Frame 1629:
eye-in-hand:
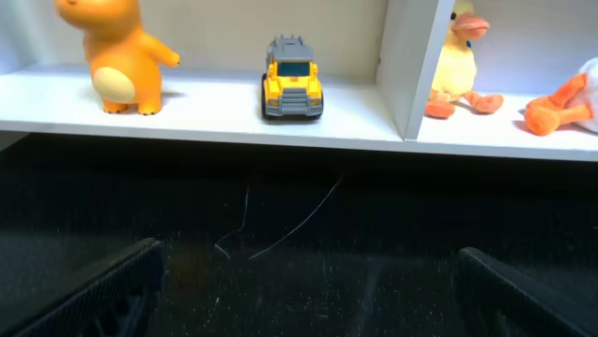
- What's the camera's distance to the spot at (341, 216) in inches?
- 12.9 inches
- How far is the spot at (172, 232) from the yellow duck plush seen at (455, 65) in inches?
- 13.7 inches
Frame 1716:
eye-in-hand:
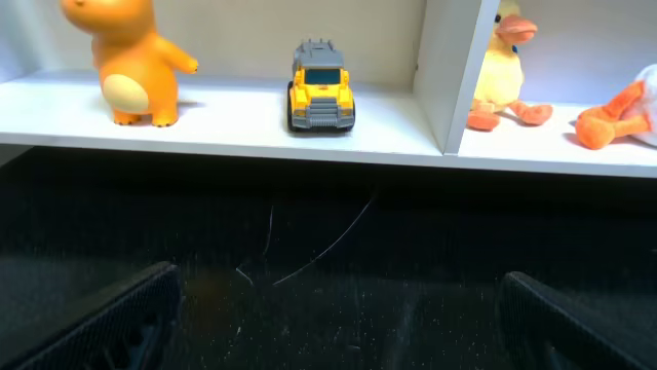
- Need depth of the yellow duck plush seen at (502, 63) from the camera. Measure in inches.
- 12.9 inches
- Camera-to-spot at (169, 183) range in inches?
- 15.8 inches
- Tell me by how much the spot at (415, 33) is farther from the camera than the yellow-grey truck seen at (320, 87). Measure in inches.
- 4.4 inches
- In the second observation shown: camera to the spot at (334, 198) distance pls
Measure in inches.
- 15.1 inches
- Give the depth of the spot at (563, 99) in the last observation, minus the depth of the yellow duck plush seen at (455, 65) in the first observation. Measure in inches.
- 2.7 inches
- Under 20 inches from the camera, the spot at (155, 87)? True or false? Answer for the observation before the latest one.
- True
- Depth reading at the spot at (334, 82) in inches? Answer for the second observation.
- 11.7 inches
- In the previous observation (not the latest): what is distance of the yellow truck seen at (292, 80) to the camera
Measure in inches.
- 11.6 inches
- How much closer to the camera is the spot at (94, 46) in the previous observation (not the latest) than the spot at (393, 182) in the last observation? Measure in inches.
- 5.0 inches
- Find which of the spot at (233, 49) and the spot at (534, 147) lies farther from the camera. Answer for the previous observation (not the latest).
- The spot at (233, 49)
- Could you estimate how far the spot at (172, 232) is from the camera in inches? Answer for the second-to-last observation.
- 12.0 inches
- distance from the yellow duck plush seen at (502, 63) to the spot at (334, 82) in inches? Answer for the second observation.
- 6.8 inches
